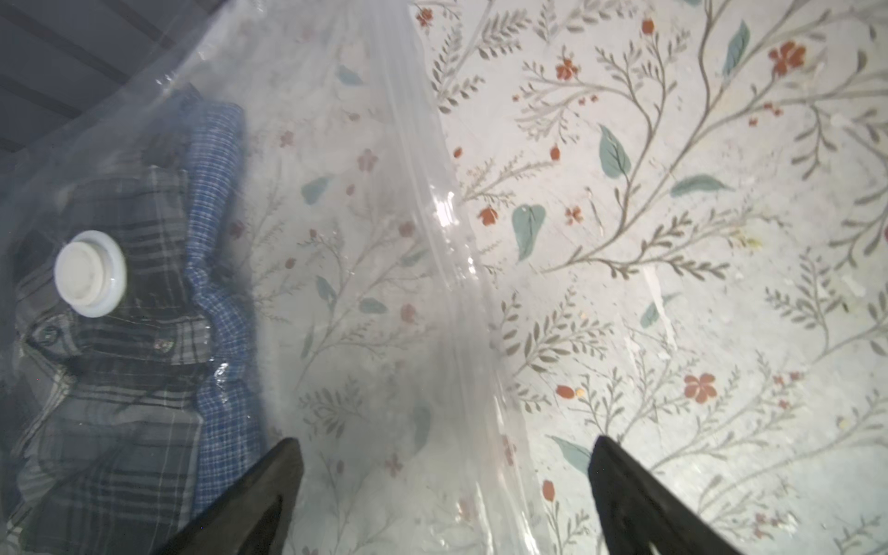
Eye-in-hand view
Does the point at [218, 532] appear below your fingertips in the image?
yes
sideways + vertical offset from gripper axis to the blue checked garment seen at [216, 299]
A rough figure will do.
left by 6in and down by 1in
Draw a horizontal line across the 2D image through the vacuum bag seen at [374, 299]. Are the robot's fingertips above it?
no
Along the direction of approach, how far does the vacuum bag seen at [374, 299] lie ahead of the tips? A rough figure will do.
5in
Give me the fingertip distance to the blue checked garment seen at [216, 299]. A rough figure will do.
8in
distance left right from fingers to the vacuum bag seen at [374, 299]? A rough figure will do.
left by 2in
